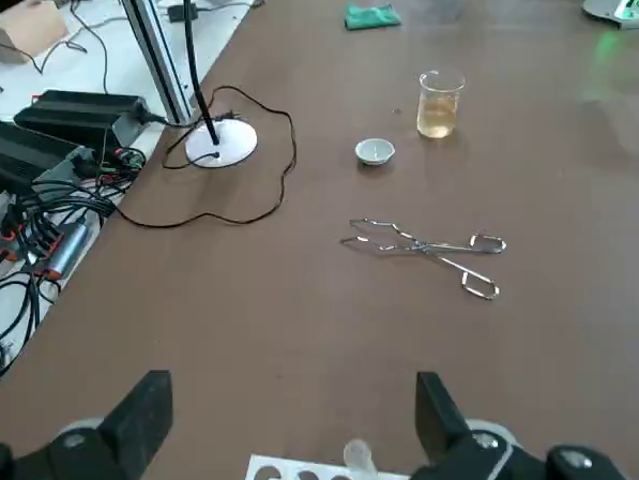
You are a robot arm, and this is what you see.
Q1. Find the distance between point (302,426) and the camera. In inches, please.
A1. 17.9

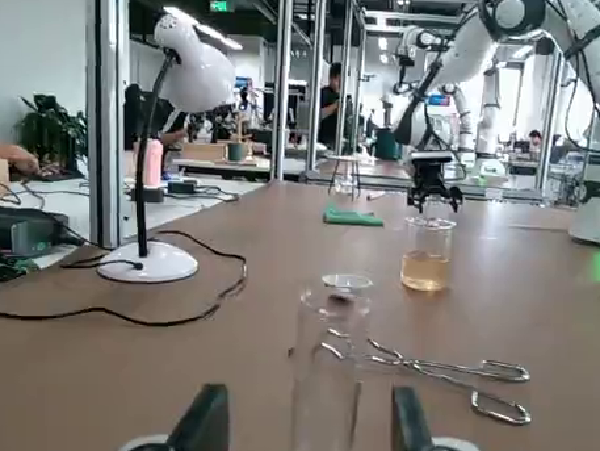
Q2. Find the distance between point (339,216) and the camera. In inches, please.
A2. 50.3

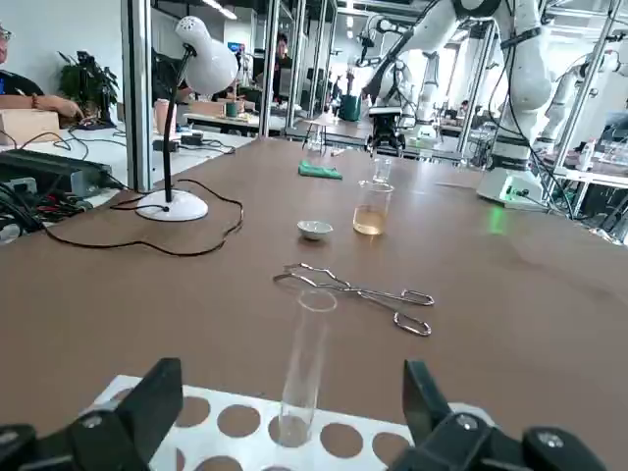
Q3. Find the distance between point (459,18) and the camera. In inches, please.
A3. 43.8

